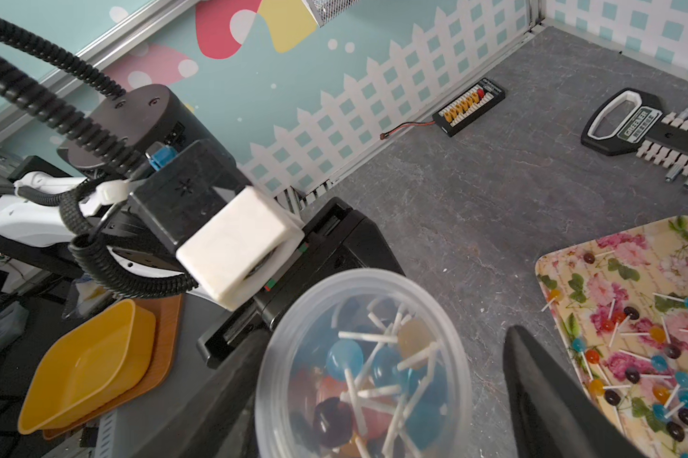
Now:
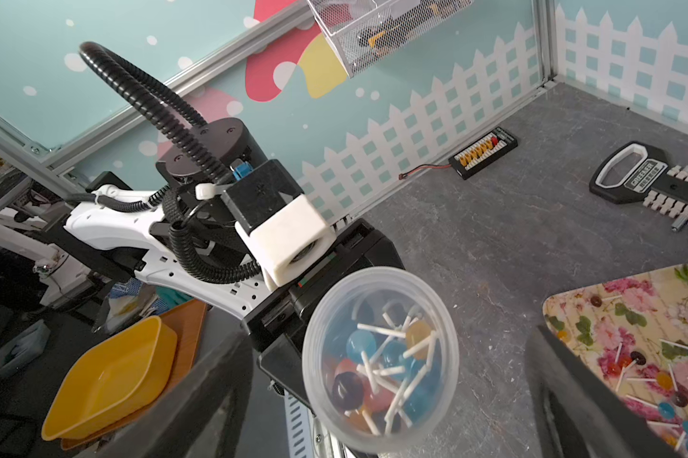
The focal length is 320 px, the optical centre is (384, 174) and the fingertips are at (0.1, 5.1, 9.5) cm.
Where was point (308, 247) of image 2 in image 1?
[266, 256]
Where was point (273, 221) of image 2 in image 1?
[210, 231]
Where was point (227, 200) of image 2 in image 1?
[138, 206]
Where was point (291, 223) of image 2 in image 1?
[237, 231]
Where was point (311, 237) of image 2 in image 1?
[268, 245]
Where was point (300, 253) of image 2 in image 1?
[256, 265]
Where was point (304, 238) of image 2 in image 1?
[258, 249]
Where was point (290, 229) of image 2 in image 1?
[235, 240]
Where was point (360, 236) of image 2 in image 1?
[336, 219]
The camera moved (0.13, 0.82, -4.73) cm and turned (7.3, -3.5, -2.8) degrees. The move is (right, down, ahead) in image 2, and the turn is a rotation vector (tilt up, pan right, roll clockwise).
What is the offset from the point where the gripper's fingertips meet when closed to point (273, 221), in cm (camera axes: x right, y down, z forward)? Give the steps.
In image 1: (210, 231)
Lens distortion: small
Without the rotation = (210, 231) rotated by (-7.3, 3.5, 2.8) degrees = (226, 264)
Shift in x = 226 - 273 = -47 px
Pixels from centre = 226 - 384 = -158 px
Depth = (focal length · move right - pixels from centre · move ahead) / shift = (320 · 0.13 - (-158) · (-4.73)) / (-47) = (41.6 - 747.34) / (-47) = -705.74 / (-47) = 15.0 cm
Right of the camera = (x - centre x) · depth / focal length = (273 - 384) · 15.0 / 320 = -5.2 cm
Down from the camera = (y - centre y) · depth / focal length = (221 - 174) · 15.0 / 320 = 2.2 cm
Offset = (right, down, depth) - fingertips = (-5.2, 2.2, 15.0) - (0.1, 5.1, 9.5) = (-5.3, -2.9, 5.5) cm
Would closing now pinch that exact spot? no
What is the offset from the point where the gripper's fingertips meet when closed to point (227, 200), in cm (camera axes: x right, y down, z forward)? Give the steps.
In image 1: (138, 206)
Lens distortion: small
Without the rotation = (138, 206) rotated by (-7.3, 3.5, 2.8) degrees = (161, 234)
Shift in x = 161 - 227 = -66 px
Pixels from centre = 161 - 384 = -223 px
Depth = (focal length · move right - pixels from centre · move ahead) / shift = (320 · 0.13 - (-223) · (-4.73)) / (-66) = (41.6 - 1054.79) / (-66) = -1013.19 / (-66) = 15.4 cm
Right of the camera = (x - centre x) · depth / focal length = (227 - 384) · 15.4 / 320 = -7.6 cm
Down from the camera = (y - centre y) · depth / focal length = (200 - 174) · 15.4 / 320 = 1.3 cm
Offset = (right, down, depth) - fingertips = (-7.6, 1.3, 15.4) - (0.1, 5.1, 9.5) = (-7.7, -3.8, 5.9) cm
Would closing now pinch that exact spot? no
